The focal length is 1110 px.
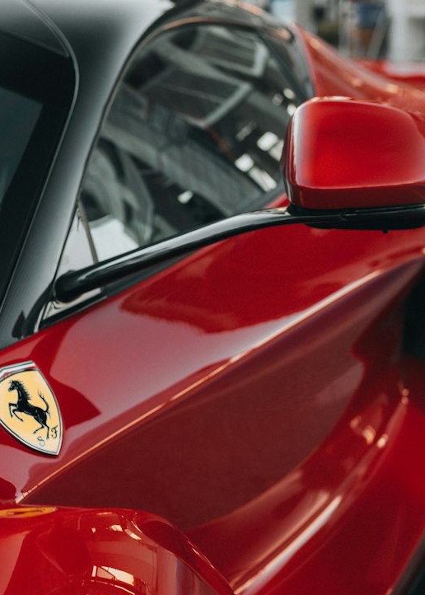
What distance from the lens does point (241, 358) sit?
1591 mm

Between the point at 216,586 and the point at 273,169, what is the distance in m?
1.01

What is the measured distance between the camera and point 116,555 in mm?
1111

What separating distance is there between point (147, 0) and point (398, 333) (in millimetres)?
824

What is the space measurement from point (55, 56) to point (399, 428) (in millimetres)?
989

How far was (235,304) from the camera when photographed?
162cm

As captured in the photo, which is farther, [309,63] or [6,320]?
[309,63]

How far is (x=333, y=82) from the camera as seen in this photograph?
8.27ft

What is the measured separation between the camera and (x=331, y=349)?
189 centimetres

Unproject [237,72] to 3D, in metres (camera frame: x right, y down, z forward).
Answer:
(0.05, -0.45, 2.22)

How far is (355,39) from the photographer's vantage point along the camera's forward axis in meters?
20.5

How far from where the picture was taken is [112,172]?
1711 millimetres

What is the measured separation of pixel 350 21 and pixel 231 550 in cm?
2082

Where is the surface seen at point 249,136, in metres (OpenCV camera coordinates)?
(0.07, -0.30, 2.10)

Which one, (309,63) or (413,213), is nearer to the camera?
(413,213)

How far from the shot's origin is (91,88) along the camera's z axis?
167 cm

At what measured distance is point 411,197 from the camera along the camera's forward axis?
146 cm

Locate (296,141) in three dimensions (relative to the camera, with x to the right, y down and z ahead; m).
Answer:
(0.11, -0.20, 1.47)

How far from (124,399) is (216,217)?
2.00 feet

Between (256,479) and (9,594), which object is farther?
(256,479)

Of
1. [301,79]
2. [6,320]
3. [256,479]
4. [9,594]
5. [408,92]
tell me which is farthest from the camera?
[408,92]

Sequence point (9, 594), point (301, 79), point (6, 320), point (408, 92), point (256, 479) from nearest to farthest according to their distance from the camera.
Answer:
point (9, 594)
point (6, 320)
point (256, 479)
point (301, 79)
point (408, 92)

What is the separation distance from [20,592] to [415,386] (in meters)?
1.43
